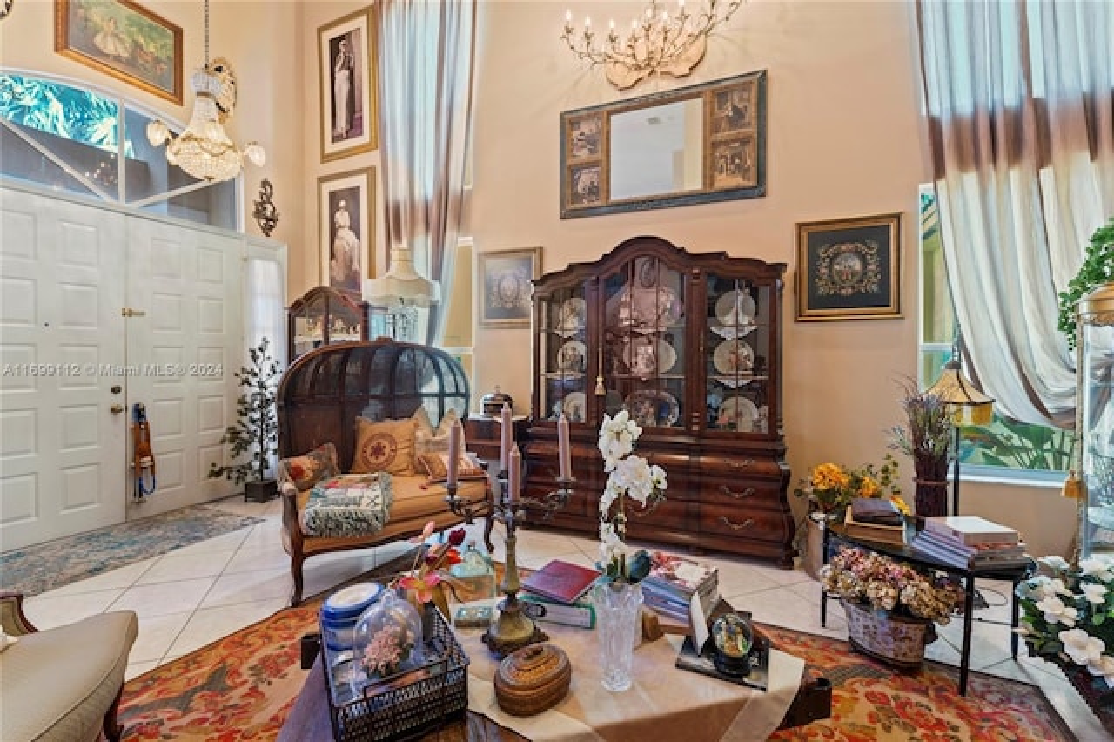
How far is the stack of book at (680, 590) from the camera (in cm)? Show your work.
Edges: (643, 580), (718, 598)
Real size ≈ 26.1 cm
Apparent size = √((718 − 643)² + (598 − 580)²) = 77 px
Focal length ≈ 510 px
Distance = focal length × real size / apparent size = 510 × 26.1 / 77 = 172.9 cm
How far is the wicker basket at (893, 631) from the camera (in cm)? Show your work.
Edges: (841, 605), (934, 630)
Real size ≈ 39.1 cm
Apparent size = √((934 − 841)² + (630 − 605)²) = 96 px
Distance = focal length × real size / apparent size = 510 × 39.1 / 96 = 207.7 cm
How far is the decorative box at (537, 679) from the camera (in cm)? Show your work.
Edges: (493, 679), (571, 679)
Real size ≈ 19.3 cm
Apparent size = 571 − 493 = 78 px
Distance = focal length × real size / apparent size = 510 × 19.3 / 78 = 126.2 cm
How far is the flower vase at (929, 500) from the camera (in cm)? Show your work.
Edges: (920, 479), (920, 529)
Real size ≈ 26.0 cm
Apparent size = 529 − 479 = 50 px
Distance = focal length × real size / apparent size = 510 × 26.0 / 50 = 265.2 cm
